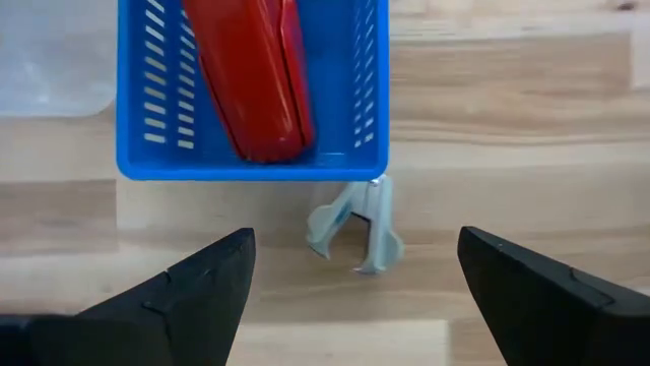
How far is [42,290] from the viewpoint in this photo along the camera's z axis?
200 millimetres

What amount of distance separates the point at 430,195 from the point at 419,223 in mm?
17

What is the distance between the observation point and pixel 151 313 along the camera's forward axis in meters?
0.06

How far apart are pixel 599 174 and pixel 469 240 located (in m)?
0.15

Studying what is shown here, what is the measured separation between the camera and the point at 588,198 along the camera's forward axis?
0.642 ft

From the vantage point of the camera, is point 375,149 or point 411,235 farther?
point 411,235

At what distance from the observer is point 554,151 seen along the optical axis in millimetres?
197

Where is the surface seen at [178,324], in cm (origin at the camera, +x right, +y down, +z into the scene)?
(-2.9, 2.7, 6.2)

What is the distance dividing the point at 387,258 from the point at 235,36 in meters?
0.13

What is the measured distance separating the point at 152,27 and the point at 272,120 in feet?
0.23

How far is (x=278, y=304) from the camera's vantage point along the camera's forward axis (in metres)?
0.20

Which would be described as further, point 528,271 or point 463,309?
point 463,309

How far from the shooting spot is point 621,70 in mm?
198

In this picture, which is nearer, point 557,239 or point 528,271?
point 528,271

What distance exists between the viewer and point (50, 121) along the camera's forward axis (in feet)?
0.66

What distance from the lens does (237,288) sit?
0.09 m

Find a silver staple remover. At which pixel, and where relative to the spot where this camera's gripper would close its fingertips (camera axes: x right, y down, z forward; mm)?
(379,226), offset (15, 5, 71)

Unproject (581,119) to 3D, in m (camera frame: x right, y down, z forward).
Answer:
(0.150, -0.038, 0.197)
